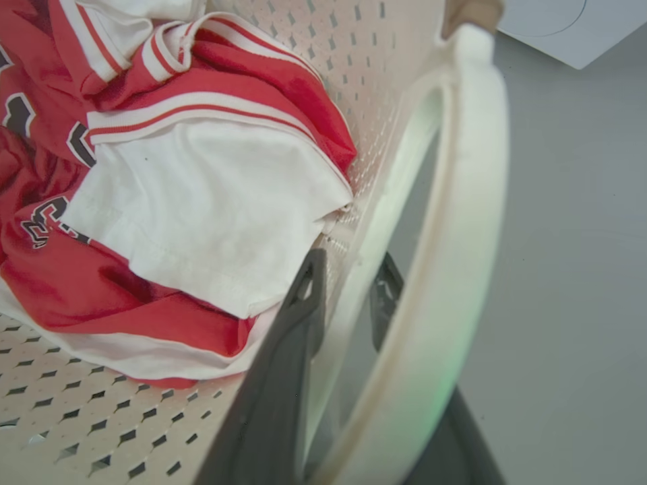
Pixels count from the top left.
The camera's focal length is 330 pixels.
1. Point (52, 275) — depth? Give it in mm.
It's roughly 207 mm from the lens.
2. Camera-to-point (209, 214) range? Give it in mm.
Roughly 199 mm.
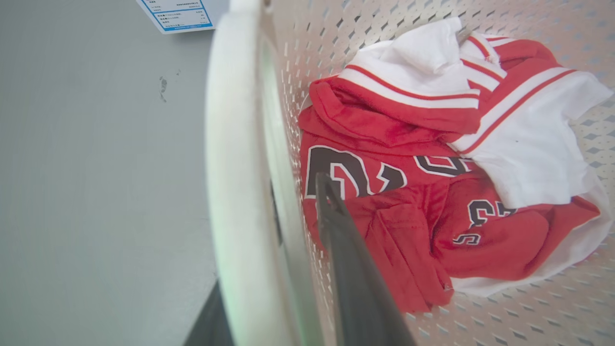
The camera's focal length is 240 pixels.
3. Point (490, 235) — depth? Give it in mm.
It's roughly 197 mm from the lens.
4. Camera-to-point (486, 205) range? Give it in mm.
Roughly 208 mm.
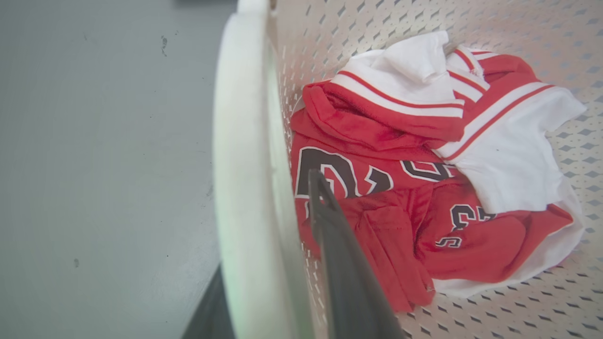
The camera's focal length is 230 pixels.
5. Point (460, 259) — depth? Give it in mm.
It's roughly 218 mm from the lens.
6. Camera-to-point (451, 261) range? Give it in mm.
Roughly 219 mm.
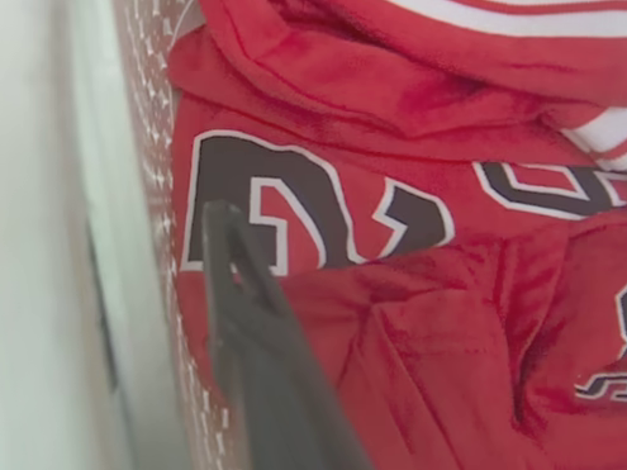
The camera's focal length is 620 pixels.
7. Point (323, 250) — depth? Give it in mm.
It's roughly 209 mm from the lens.
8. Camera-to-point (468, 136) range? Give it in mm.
Roughly 222 mm.
